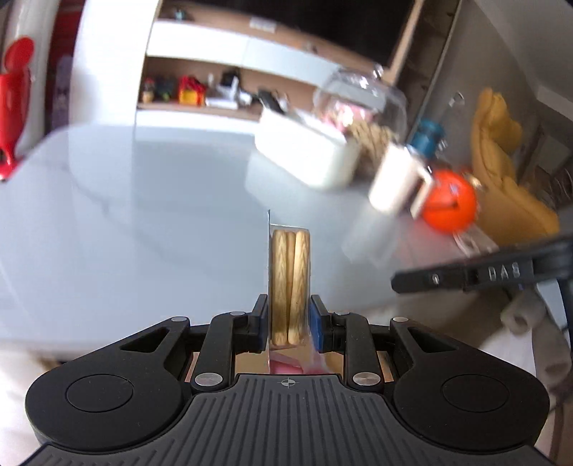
Quick one: depth of the spot at pixel [330, 320]? 0.104 metres
I need to know if the spot at pixel [96, 90] is closer than 2 metres to the camera. Return a boolean. true
depth of the spot at pixel [391, 211] 0.528 metres
how much deeper in the frame is the spot at pixel [241, 245] than the spot at pixel [377, 443] 0.267 metres
Tell me how far it is between the spot at pixel [96, 90] and the spot at pixel [241, 245]. 1.456 metres
What's the distance to the spot at pixel [85, 162] from the camera position? 0.341 metres
what's the real distance the spot at pixel [131, 348] to the spot at pixel [377, 443] 0.075 metres
